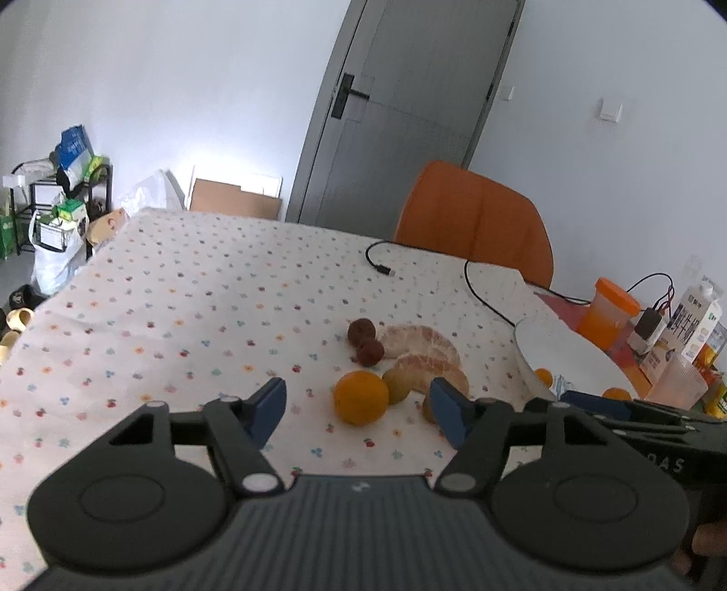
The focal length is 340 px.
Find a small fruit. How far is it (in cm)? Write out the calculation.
Pixel: (395, 378)
Opposite edges: (392, 368), (401, 401)
Apparent size = sqrt((401 - 392)^2 + (401 - 368)^2) = 34 px
Actual size: about 2.7 cm
Depth = focal length * actual size / apparent size = 340 * 2.7 / 34 = 27.0 cm
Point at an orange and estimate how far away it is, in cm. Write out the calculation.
Pixel: (359, 393)
Opposite edges: (333, 398), (388, 398)
Apparent size = 388 - 333 = 55 px
Actual size: about 3.8 cm
Depth = focal length * actual size / apparent size = 340 * 3.8 / 55 = 23.5 cm
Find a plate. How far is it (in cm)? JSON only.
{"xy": [559, 349], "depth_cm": 39.2}
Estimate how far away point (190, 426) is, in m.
0.084
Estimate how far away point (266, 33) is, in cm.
115.6
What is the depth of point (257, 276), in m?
0.357
